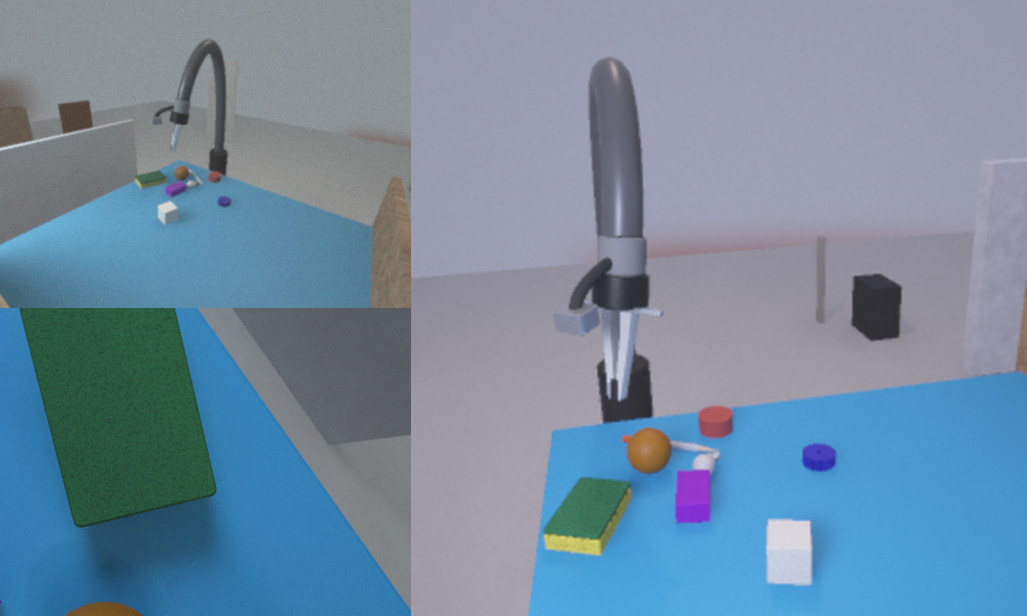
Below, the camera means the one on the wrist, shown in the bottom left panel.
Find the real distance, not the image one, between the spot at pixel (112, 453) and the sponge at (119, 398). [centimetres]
2.3

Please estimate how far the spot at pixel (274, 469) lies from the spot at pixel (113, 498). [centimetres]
8.1

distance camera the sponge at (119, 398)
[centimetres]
19.0

